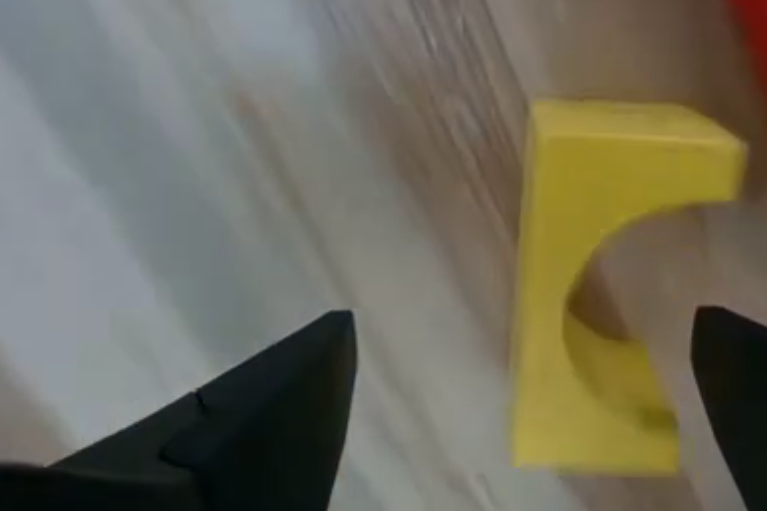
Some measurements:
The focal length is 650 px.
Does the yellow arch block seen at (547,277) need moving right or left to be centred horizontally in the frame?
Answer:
left
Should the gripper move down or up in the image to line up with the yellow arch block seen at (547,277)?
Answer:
up
